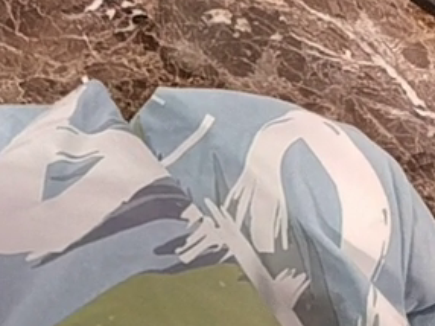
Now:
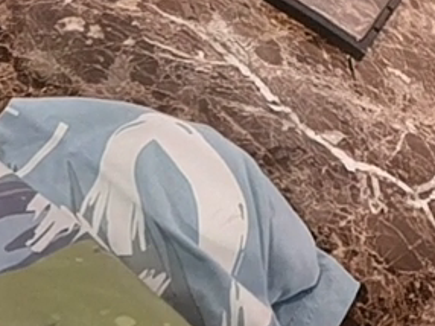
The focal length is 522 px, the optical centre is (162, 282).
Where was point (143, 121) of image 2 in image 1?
[291, 118]
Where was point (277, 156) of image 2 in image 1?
[421, 162]
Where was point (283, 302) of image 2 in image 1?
[418, 312]
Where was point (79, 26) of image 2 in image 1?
[226, 19]
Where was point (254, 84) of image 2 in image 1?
[401, 87]
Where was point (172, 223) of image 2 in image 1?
[315, 224]
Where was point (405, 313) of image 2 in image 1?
out of view
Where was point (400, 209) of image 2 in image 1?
out of view
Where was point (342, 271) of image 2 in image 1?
out of view
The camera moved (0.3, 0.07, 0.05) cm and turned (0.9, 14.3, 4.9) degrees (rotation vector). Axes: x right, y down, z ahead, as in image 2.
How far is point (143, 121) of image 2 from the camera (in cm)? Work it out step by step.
In image 1: (291, 118)
Lens distortion: too large to triangulate
Depth by eye ~ 20.8 cm
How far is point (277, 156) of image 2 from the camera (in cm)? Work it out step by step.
In image 1: (421, 162)
Lens distortion: too large to triangulate
Depth by eye ~ 25.6 cm
